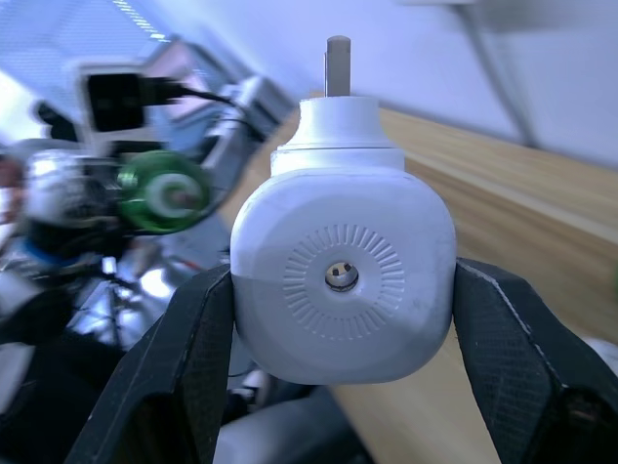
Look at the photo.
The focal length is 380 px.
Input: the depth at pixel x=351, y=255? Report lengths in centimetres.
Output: 9.0 cm
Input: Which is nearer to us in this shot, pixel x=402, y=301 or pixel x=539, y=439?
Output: pixel x=539, y=439
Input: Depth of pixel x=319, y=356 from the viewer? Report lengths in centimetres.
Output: 9.6 cm
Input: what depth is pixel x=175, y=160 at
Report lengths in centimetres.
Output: 22.0 cm
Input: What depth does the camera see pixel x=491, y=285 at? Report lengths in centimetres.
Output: 7.7 cm
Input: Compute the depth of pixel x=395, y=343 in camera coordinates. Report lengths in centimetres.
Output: 9.4 cm
